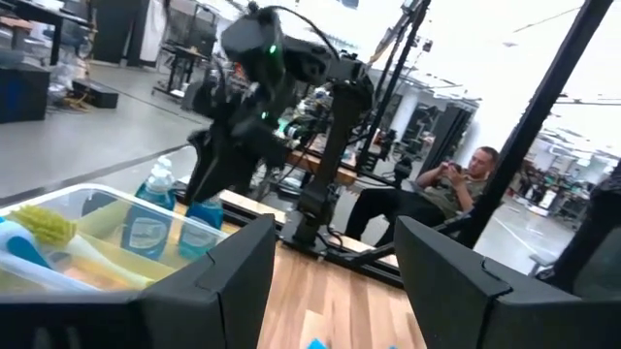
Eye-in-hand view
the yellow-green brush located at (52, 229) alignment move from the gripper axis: left by 29.6 cm, down by 11.5 cm
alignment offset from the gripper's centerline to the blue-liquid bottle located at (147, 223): left by 25.8 cm, down by 17.0 cm
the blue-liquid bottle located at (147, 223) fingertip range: 44.5 cm
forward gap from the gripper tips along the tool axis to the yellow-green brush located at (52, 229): 20.4 cm
